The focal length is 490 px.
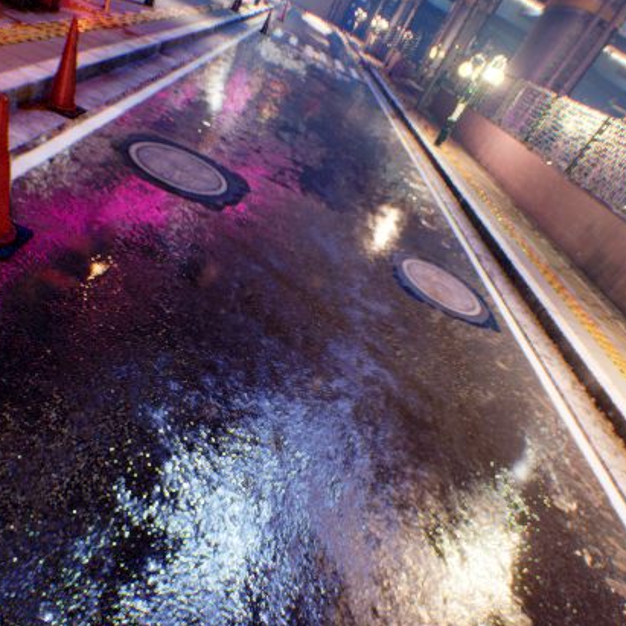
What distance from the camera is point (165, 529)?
1969 mm

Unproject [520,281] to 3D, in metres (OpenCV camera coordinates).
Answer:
(2.85, -0.42, 7.11)

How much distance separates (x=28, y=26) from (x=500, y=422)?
22.3ft

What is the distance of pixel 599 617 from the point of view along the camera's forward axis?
282 centimetres

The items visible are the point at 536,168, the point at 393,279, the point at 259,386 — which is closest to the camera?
the point at 259,386

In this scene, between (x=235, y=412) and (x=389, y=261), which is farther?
(x=389, y=261)

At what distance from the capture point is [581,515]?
354cm

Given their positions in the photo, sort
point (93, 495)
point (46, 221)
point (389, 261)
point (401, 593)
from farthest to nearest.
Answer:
point (389, 261) → point (46, 221) → point (401, 593) → point (93, 495)

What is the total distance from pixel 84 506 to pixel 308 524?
105 cm

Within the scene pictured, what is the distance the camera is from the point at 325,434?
292 cm

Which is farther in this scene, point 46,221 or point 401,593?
point 46,221

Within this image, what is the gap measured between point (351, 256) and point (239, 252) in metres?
1.53

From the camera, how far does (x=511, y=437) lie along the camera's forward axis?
393 centimetres

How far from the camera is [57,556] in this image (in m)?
1.68

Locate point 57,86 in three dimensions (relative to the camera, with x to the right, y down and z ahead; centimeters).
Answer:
(-251, -221, 467)

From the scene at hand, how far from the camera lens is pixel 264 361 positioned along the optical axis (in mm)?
3193

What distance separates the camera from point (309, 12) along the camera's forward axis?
184 feet

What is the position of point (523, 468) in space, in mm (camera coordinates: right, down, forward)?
(1521, 1147, 3664)

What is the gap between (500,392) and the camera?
4470 mm

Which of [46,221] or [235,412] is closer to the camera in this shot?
[235,412]

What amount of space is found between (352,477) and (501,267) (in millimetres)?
5792

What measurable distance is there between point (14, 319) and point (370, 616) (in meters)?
2.28

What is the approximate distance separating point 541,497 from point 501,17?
179 feet
